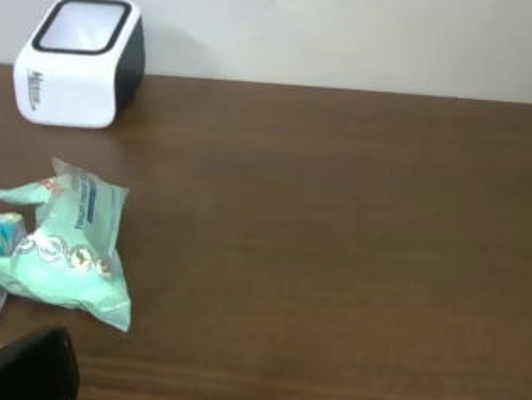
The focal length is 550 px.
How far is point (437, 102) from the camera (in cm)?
61.6
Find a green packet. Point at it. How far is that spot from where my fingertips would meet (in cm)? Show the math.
Where the fingertips would meet: at (342, 355), depth ≈ 9.5 cm
Green packet: at (61, 268), depth ≈ 29.7 cm
Forward = object depth - fingertip depth = 29.7 - 9.5 = 20.2 cm
Right of the fingertips ≈ -15.3 cm
Down from the fingertips ≈ 2.8 cm
Total distance = √(forward² + right² + down²) = √(20.2² + (-15.3)² + 2.8²) = 25.5 cm
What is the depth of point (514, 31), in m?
0.59
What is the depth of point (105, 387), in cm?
27.5
